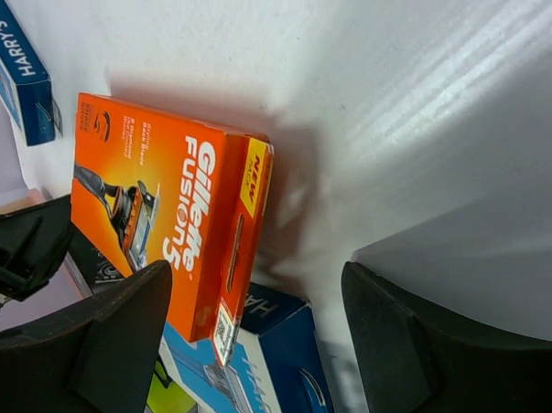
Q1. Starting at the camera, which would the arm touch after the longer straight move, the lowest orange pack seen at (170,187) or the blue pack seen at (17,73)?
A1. the blue pack

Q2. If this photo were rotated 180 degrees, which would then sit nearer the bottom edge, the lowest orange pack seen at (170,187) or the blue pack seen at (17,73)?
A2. the blue pack

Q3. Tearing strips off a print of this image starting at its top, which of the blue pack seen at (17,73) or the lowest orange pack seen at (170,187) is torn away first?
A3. the blue pack

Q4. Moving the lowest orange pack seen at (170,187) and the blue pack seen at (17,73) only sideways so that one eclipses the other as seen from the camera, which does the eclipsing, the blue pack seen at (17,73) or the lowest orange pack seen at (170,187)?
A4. the lowest orange pack

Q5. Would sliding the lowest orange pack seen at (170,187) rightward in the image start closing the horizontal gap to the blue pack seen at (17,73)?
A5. no

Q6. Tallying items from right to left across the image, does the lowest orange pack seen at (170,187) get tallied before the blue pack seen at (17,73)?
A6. yes

